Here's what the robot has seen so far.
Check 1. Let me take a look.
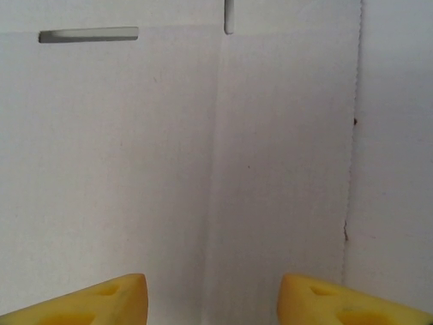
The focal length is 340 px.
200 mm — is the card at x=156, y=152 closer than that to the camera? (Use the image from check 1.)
Yes.
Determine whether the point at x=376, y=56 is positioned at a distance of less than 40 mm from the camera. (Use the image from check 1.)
No.
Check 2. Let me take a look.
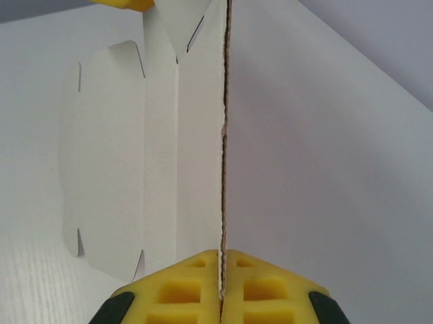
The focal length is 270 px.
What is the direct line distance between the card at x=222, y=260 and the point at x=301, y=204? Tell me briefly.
~268 mm
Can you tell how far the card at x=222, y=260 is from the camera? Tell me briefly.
Roughly 76 mm.
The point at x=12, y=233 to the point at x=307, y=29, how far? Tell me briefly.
~576 mm
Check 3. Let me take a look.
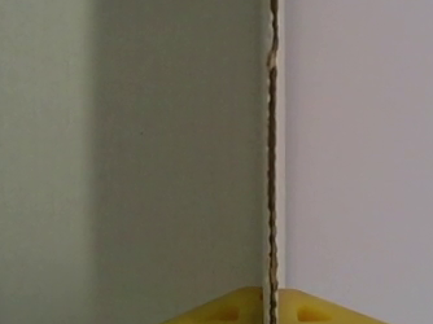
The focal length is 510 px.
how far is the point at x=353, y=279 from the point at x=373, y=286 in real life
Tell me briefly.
Somewhere around 15 mm.
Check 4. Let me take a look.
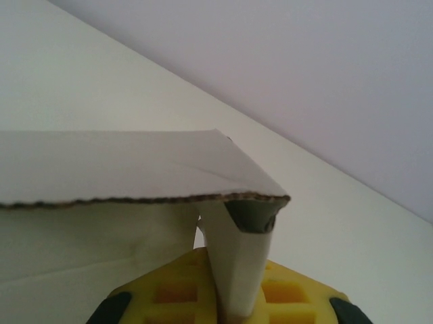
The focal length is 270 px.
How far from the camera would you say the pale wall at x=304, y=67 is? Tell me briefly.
I'd estimate 450 mm.
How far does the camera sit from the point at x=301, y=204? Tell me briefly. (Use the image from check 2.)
Depth: 323 mm.
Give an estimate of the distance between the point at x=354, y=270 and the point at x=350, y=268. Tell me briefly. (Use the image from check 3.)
Estimated: 3 mm.
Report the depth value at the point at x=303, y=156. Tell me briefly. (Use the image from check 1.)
It's 90 mm away.
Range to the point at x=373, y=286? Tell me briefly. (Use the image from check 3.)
I'd say 358 mm.
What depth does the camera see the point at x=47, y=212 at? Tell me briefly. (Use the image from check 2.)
304 mm, roughly.
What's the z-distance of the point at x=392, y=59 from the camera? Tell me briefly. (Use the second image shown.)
Depth: 473 mm.
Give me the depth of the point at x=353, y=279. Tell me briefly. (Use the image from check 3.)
I'd say 364 mm.
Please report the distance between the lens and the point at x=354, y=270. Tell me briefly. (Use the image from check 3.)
The depth is 362 mm.
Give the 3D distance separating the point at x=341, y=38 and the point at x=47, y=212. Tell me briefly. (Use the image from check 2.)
Around 563 mm, point to point.
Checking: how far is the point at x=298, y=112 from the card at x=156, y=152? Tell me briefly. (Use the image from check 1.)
Estimated: 44 mm.
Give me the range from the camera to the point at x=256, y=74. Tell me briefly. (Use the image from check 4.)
Its depth is about 479 mm.
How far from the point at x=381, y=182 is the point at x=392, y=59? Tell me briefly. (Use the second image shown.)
That's roughly 270 mm.
